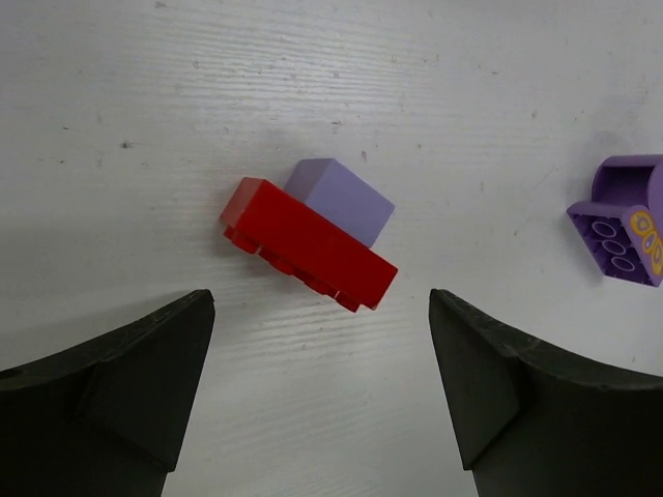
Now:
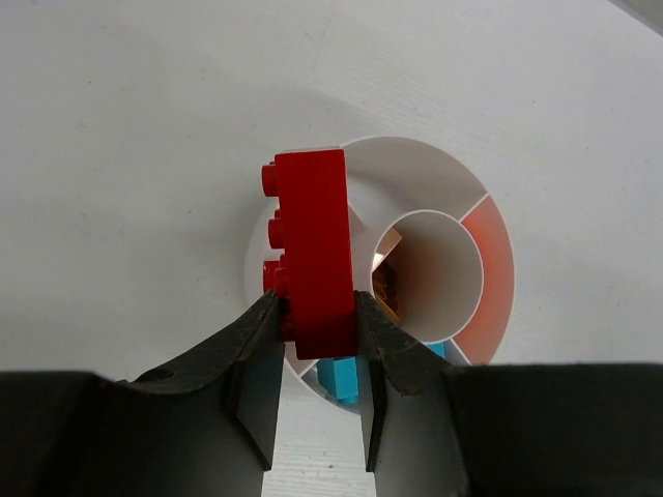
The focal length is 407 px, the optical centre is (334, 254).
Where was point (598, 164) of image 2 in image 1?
out of view
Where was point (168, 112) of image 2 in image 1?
out of view
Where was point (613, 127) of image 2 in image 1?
out of view
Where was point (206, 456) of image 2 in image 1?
on the gripper
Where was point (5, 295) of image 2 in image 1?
out of view
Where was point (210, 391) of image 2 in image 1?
on the gripper
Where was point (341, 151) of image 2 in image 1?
moved
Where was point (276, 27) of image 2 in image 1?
out of view
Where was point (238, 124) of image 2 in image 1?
out of view
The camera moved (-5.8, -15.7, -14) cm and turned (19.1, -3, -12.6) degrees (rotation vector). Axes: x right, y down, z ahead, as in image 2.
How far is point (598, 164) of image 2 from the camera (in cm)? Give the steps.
In image 1: out of view, so can't triangulate
Depth ≈ 39.6 cm
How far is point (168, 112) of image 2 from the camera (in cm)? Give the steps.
In image 1: out of view, so can't triangulate
Depth ≈ 26.1 cm
